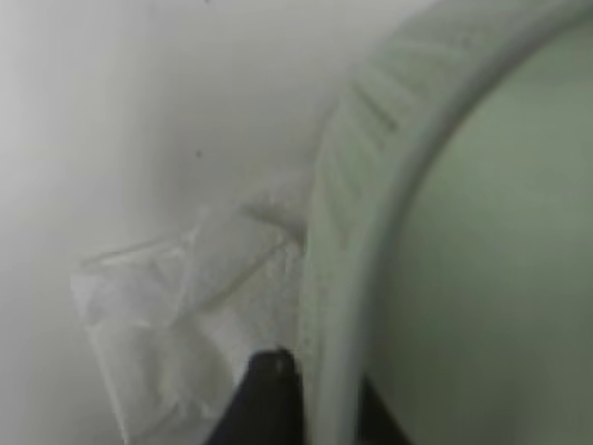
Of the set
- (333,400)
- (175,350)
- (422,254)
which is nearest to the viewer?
(333,400)

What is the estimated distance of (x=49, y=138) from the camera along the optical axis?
182mm

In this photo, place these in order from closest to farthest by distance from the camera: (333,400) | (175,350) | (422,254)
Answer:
(333,400), (422,254), (175,350)

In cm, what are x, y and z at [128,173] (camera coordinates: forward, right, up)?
(18.7, -3.8, 1.1)

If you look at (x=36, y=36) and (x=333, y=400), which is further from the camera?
(x=36, y=36)

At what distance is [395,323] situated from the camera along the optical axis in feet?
0.558

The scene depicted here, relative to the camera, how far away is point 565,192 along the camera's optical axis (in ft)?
0.554

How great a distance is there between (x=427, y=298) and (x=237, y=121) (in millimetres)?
59

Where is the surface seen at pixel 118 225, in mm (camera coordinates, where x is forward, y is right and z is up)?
(188, -41, -1)

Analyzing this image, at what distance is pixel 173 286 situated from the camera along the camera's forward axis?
18.6 centimetres

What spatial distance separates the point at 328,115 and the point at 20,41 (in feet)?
0.230

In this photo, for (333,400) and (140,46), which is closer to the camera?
(333,400)

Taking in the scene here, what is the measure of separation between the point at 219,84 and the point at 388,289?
6.1 centimetres

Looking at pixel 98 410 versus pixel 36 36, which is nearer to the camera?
pixel 36 36

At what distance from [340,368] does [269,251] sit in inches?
3.04

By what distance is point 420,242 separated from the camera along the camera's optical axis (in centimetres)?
16.7

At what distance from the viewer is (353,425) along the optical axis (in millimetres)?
96

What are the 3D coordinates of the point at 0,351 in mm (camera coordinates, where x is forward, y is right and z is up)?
(190, -68, -30)

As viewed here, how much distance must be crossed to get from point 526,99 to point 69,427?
12.8 cm

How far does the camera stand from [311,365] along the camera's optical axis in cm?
11.4

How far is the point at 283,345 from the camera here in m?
0.194

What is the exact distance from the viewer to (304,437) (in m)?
0.107
